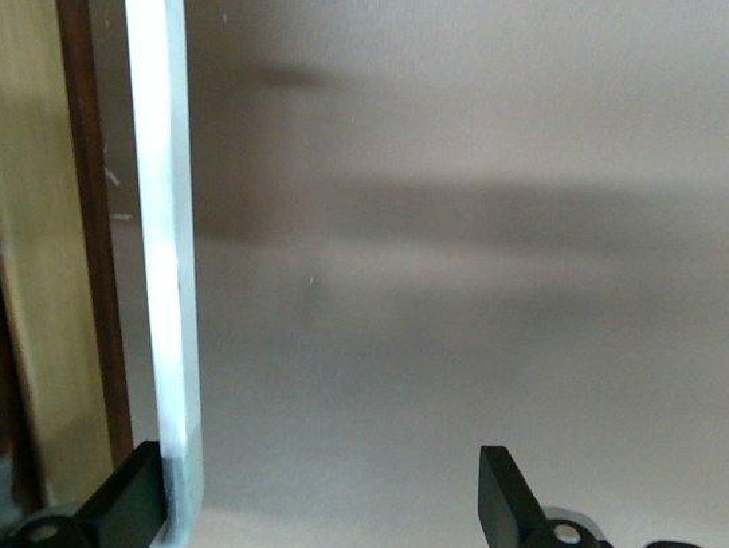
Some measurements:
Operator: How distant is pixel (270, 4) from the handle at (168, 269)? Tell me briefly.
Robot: 16.2 cm
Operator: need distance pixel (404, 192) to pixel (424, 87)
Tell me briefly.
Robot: It's about 4.9 cm.
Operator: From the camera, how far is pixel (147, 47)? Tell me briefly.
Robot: It's about 10.1 cm away.
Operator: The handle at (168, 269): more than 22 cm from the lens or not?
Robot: no
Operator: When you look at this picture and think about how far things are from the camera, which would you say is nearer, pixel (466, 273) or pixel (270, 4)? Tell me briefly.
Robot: Pixel (270, 4) is closer.
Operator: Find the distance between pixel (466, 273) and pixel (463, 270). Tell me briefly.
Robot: Straight line: 0.2 cm.
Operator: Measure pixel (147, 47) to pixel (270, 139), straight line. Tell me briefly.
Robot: Approximately 14.9 cm.
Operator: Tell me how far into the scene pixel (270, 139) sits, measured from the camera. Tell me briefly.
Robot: Looks like 24.9 cm.
